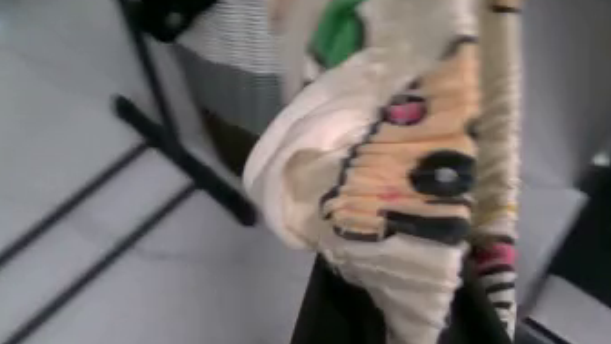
Question: Of the surface at (597, 0) and the surface at (146, 341), which sits deeper in the scene?
Answer: the surface at (597, 0)

Question: Range to the surface at (175, 193)?
Answer: 1144 mm

Question: I'd like the distance from the camera to the surface at (213, 343).
Answer: 985 mm

Question: The surface at (197, 306) from the surface at (146, 341), distance?
Answer: 100 mm

Question: Estimate the distance from the camera to the surface at (133, 195).
Answer: 1144 mm

